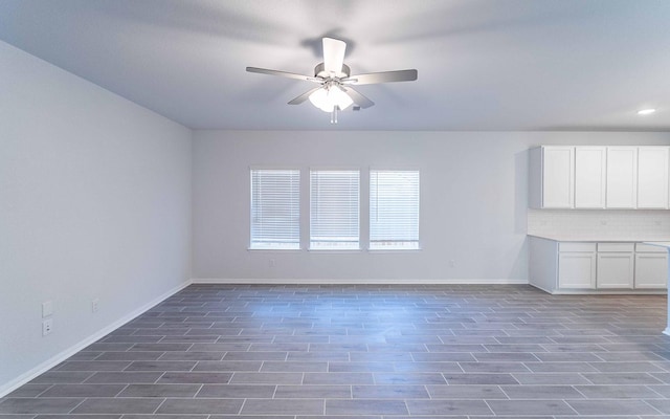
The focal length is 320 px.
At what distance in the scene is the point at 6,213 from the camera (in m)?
2.35

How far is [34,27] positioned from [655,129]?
7741mm

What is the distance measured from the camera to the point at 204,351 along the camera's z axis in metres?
3.00

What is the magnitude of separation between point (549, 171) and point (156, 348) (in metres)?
5.75

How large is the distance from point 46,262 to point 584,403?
14.2ft

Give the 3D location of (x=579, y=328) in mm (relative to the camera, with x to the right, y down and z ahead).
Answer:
(2728, 1326, 3539)

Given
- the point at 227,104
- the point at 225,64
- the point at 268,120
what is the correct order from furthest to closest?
the point at 268,120
the point at 227,104
the point at 225,64

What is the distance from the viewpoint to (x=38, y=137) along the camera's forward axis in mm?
2600

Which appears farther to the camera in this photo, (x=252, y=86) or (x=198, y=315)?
(x=198, y=315)

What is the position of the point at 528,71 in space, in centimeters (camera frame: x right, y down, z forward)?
(172, -123, 283)

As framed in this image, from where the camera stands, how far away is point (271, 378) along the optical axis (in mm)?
2557

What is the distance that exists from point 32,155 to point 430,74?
11.2 ft

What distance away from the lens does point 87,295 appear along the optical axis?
3125 mm

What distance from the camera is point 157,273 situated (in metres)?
4.37

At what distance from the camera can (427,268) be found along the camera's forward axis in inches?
211

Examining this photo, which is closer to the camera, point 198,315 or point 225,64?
point 225,64

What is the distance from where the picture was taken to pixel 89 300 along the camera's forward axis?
3152 millimetres

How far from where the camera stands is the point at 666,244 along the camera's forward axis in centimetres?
333

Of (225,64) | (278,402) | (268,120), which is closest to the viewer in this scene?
(278,402)

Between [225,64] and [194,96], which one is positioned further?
[194,96]

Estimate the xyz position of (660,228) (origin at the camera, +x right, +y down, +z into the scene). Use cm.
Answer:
(536, 32, 523)

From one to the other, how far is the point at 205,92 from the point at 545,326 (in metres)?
4.59

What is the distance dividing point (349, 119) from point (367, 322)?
2755 millimetres
